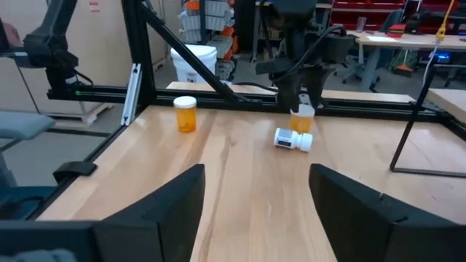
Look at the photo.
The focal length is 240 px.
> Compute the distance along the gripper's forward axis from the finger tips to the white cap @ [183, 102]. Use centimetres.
About 37.1 centimetres.
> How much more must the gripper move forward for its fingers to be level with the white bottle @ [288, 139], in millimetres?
About 310 millimetres.
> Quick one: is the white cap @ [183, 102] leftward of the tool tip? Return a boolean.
True
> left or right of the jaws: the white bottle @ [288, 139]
Right.
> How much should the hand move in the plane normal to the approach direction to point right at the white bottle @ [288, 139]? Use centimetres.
Right 8.9 centimetres, down 11.1 centimetres.
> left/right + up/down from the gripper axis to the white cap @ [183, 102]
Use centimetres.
Left 11.3 centimetres, down 5.5 centimetres.
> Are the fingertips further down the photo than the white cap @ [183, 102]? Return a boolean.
True.
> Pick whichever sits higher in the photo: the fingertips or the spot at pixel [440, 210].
The fingertips.
